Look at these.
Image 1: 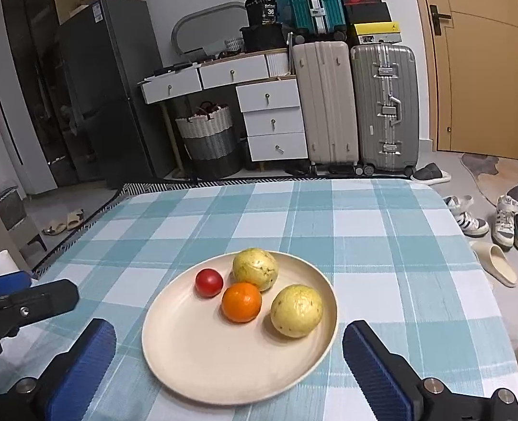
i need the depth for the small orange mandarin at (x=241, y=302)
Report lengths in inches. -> about 11.8 in
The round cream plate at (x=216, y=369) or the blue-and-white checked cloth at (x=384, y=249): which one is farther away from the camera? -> the blue-and-white checked cloth
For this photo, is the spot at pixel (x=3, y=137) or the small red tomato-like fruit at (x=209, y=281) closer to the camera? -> the small red tomato-like fruit at (x=209, y=281)
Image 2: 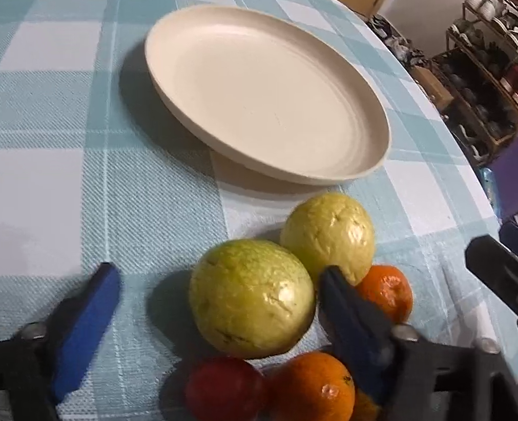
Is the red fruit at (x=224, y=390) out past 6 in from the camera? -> nope
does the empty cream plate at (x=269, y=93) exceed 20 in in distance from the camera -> nope
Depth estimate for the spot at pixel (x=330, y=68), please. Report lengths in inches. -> about 11.1 in
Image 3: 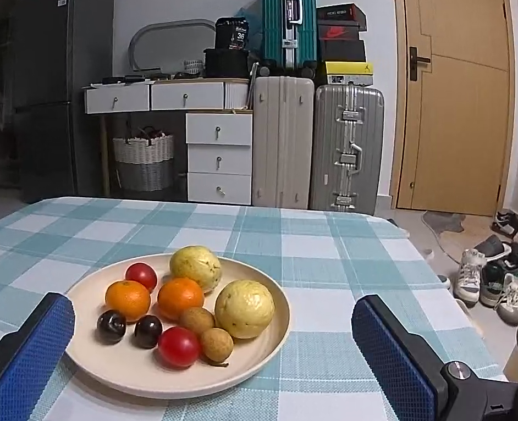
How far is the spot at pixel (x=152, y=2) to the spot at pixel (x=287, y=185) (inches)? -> about 65.9 in
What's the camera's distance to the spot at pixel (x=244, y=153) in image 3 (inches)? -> about 73.7 in
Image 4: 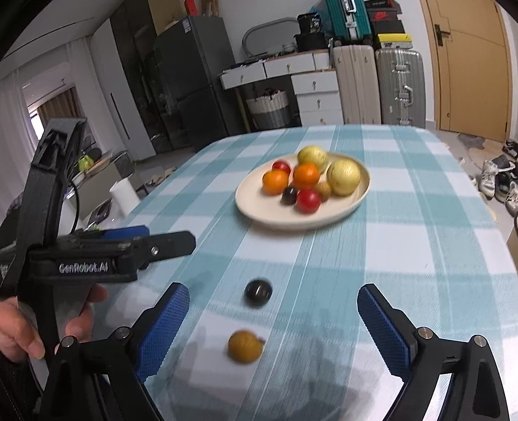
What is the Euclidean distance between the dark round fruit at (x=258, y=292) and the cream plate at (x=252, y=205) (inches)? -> about 6.6 in
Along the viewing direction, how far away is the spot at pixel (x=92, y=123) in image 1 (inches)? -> about 82.2 in
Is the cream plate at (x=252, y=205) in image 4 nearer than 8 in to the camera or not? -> nope
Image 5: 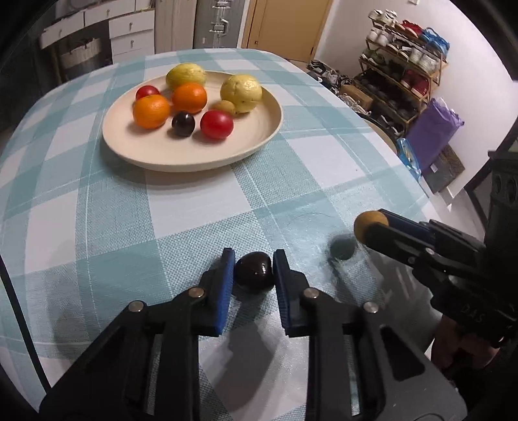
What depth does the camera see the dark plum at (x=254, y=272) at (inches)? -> about 4.8 in
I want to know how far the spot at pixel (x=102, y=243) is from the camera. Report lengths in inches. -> about 5.4 in
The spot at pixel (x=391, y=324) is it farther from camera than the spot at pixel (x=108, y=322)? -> nope
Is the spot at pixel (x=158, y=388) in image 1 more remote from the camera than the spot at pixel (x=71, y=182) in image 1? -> nope
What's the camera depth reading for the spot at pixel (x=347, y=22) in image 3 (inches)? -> about 68.5 in
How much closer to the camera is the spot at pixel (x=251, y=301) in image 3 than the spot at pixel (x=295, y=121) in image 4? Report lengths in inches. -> 66.8 in
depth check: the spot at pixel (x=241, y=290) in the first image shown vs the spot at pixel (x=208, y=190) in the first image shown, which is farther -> the spot at pixel (x=208, y=190) in the first image shown
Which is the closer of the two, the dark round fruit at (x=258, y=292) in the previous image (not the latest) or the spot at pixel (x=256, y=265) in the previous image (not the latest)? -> the dark round fruit at (x=258, y=292) in the previous image (not the latest)
